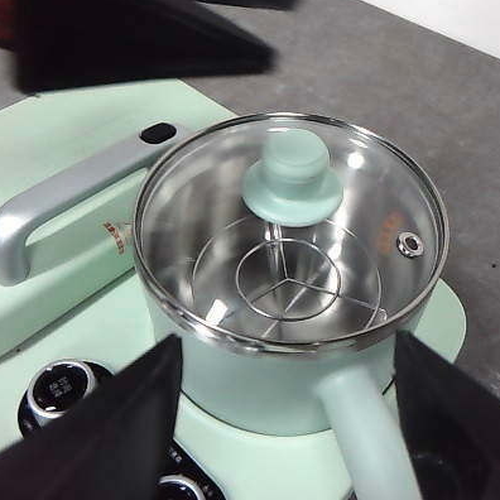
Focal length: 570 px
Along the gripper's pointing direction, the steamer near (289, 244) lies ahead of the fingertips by eight inches.
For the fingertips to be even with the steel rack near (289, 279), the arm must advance seven inches.
